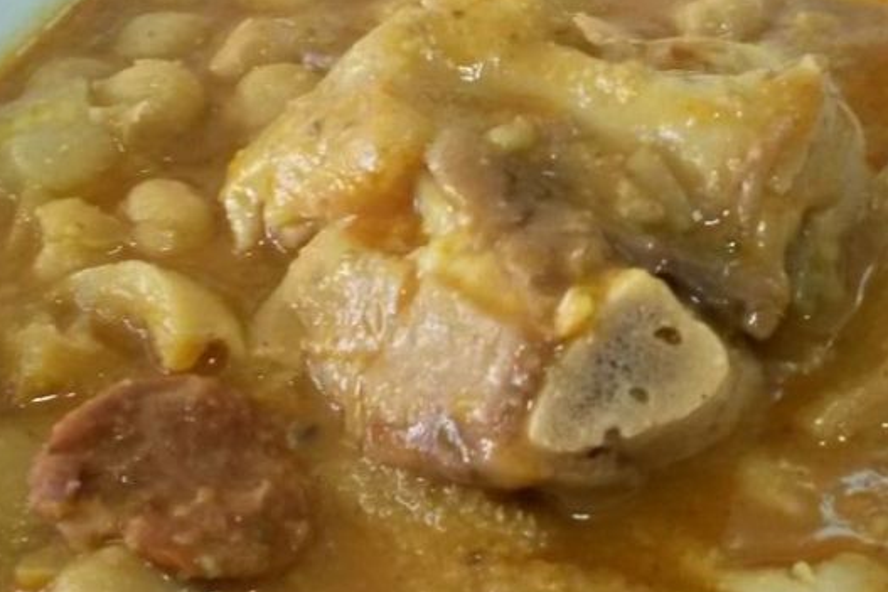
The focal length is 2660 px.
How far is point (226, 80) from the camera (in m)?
0.345
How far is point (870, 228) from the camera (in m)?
0.315
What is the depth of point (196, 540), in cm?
27.8
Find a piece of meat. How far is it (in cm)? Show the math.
Pixel: (546, 233)
Edges: (238, 238), (850, 228)
Span in the image = √((850 - 238)² + (238 - 228)²) = 612 px
Physical span ≈ 6.8 cm
Depth = focal length · physical span / span in the image = 2660 · 6.8 / 612 = 29.6 cm
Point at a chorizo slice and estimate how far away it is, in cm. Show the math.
Pixel: (177, 479)
Edges: (37, 452), (314, 510)
Span in the image = √((314 - 37)² + (510 - 452)²) = 283 px
Physical span ≈ 3.0 cm
Depth = focal length · physical span / span in the image = 2660 · 3.0 / 283 = 28.2 cm
